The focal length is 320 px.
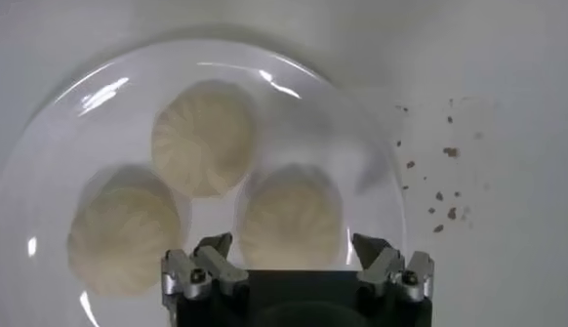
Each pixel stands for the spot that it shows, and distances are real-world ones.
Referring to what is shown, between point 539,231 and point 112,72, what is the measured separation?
1.264 feet

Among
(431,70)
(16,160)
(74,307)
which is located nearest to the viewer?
(16,160)

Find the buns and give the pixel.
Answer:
(289, 217)

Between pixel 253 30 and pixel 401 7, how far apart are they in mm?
132

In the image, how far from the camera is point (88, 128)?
237 millimetres

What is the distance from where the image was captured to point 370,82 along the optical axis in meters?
0.28

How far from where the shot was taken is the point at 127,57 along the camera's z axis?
23.3 cm

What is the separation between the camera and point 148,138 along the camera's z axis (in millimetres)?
249

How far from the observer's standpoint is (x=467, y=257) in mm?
285

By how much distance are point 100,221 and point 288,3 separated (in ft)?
0.75

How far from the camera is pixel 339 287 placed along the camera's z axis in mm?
152

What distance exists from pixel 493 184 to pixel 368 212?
120 mm

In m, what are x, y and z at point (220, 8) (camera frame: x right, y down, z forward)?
(-0.053, -0.129, 0.264)

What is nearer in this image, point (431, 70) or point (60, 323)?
point (60, 323)

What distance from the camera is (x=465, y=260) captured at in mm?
285

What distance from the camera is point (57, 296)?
23.9cm

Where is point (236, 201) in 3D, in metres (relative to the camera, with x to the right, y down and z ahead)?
(-0.039, 0.031, 0.262)

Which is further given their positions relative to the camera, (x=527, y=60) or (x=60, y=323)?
(x=527, y=60)
